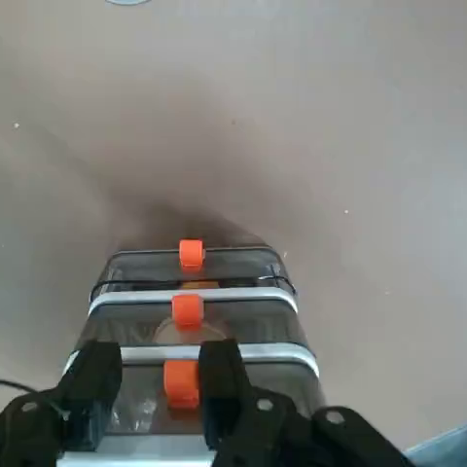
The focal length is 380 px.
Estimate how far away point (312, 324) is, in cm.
30.4
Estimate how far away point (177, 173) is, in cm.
25.2
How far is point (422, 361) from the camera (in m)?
0.316
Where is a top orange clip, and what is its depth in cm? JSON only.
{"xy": [182, 382], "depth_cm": 16.3}
